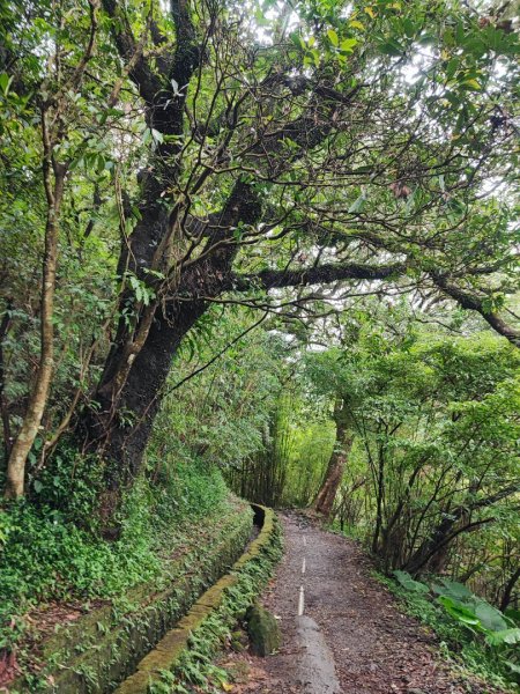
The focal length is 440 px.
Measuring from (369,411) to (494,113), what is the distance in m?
4.88

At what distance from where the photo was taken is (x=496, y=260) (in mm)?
4062

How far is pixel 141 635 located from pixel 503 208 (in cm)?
431

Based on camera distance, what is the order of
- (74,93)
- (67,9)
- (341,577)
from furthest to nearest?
(341,577) → (67,9) → (74,93)

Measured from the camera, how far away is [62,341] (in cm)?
372

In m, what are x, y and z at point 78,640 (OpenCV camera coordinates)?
(-1.10, 1.77, 2.68)

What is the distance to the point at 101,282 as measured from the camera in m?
3.72

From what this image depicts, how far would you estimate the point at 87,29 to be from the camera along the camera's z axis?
126 inches

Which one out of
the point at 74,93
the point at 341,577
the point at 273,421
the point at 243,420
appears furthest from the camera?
the point at 273,421

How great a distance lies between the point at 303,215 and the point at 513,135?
1648 mm

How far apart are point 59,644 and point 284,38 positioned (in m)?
4.39

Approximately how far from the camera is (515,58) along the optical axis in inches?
102

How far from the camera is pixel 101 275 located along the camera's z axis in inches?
154

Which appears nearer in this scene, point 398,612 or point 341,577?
point 398,612

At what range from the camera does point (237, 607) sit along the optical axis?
4.86m

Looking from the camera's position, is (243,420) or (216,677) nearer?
(216,677)

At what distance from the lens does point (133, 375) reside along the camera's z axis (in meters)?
4.04

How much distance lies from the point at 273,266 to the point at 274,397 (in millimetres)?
6594

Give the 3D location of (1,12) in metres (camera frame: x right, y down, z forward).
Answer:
(-1.82, -2.36, 3.13)

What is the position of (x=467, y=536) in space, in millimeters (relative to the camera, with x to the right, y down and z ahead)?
(3436, 3130, 7340)

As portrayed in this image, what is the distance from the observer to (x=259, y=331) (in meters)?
8.37

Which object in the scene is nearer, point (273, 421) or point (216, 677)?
point (216, 677)

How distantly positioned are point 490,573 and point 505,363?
5.11 metres
